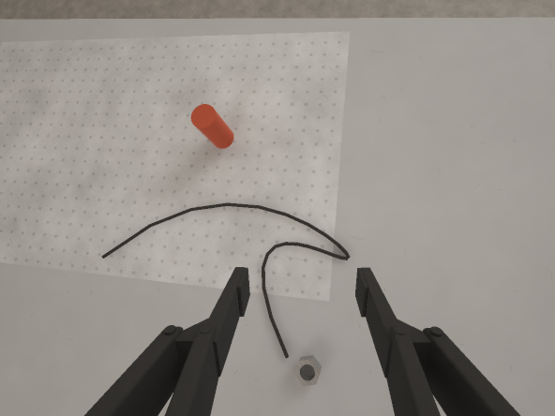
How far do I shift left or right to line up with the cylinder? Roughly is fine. 8 cm left or so.
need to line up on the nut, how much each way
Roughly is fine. Slide 0 cm right and 10 cm down.
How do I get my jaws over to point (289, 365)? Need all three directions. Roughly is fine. It needs 1 cm left, 10 cm down and 3 cm forward.
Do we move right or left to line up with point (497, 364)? I'd say right.
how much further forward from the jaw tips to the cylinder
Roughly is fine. 11 cm or so.
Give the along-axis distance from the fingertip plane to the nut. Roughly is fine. Close to 2 cm.
